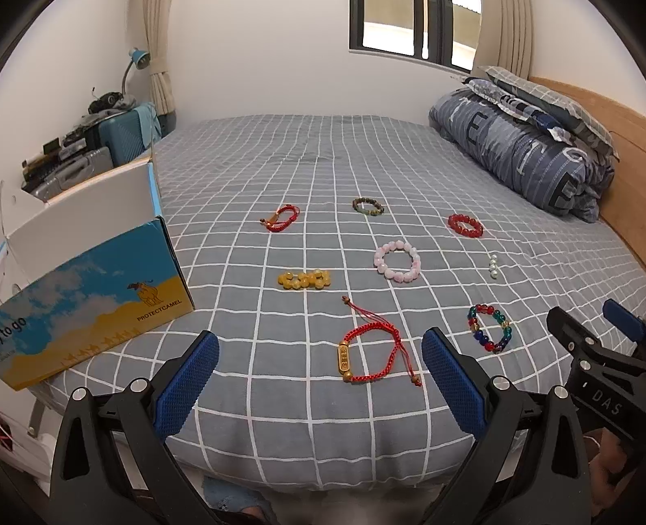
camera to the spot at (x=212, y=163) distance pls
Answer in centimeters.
68.9
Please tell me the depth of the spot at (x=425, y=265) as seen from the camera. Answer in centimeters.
31.6
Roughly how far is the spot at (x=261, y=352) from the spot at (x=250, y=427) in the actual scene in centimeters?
7.0
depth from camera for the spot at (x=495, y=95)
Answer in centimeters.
64.4
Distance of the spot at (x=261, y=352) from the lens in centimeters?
20.9
